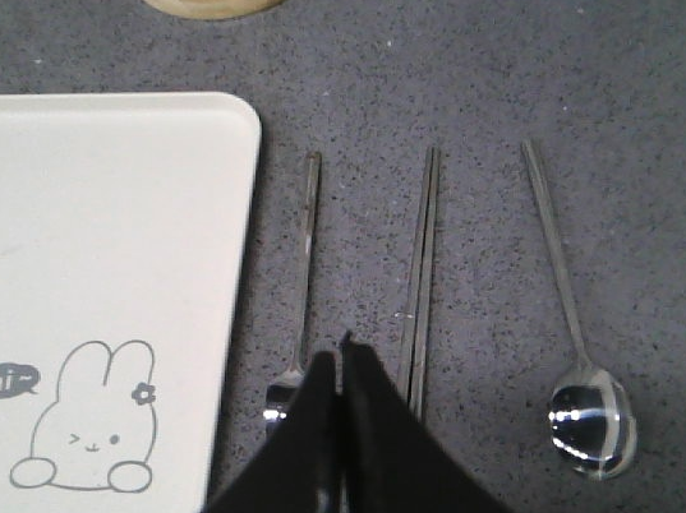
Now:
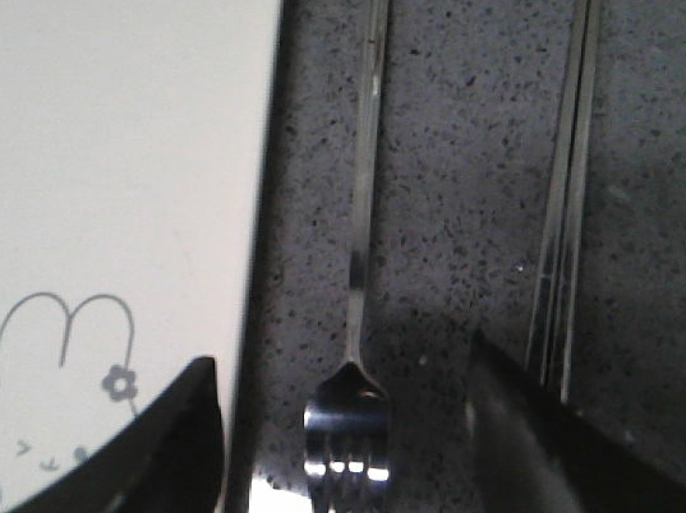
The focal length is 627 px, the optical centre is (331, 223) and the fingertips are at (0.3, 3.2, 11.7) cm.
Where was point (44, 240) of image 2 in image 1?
[96, 309]
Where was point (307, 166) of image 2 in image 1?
[269, 261]
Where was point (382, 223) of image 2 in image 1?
[315, 293]
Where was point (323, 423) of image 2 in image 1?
[275, 411]
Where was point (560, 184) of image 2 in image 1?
[417, 268]
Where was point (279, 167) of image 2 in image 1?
[251, 262]
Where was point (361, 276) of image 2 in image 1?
[301, 323]
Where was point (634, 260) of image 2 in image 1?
[461, 308]
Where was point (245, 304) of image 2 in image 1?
[229, 338]
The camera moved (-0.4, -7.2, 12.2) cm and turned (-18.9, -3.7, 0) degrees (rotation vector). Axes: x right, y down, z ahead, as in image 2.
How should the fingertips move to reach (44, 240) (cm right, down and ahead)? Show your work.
In image 1: (96, 309)
Lens distortion: small
Corrected for the turn = (96, 309) rotated by (18.9, 3.7, 0) degrees = (139, 100)
Disparity in y = 100 - 240 = -140 px
Pixels from centre = 100 - 223 = -123 px
Depth = (focal length * move down - pixels from centre * move ahead) / disparity = (627 * (-7.2) - (-123) * 12.2) / (-140) = (-4514.4 - (-1500.6)) / (-140) = -3013.8 / (-140) = 21.5 cm
Right of the camera = (x - centre x) * depth / focal length = (44 - 331) * 21.5 / 627 = -9.8 cm
Down from the camera = (y - centre y) * depth / focal length = (240 - 223) * 21.5 / 627 = 0.6 cm
Offset = (right, down, depth) - fingertips = (-9.8, 0.6, 21.5) - (0.3, 3.2, 11.7) = (-10.1, -2.6, 9.8) cm
Between the fingers? no
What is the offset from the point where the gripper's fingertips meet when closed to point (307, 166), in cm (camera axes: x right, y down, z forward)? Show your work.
In image 1: (269, 261)
Lens distortion: small
Corrected for the turn = (269, 261) rotated by (18.9, 3.7, 0) degrees = (309, 50)
Disparity in y = 50 - 166 = -116 px
Pixels from centre = 50 - 223 = -173 px
Depth = (focal length * move down - pixels from centre * move ahead) / disparity = (627 * (-7.2) - (-173) * 12.2) / (-116) = (-4514.4 - (-2110.6)) / (-116) = -2403.8 / (-116) = 20.7 cm
Right of the camera = (x - centre x) * depth / focal length = (307 - 331) * 20.7 / 627 = -0.8 cm
Down from the camera = (y - centre y) * depth / focal length = (166 - 223) * 20.7 / 627 = -1.9 cm
Offset = (right, down, depth) - fingertips = (-0.8, -1.9, 20.7) - (0.3, 3.2, 11.7) = (-1.1, -5.1, 9.0) cm
Between the fingers? no
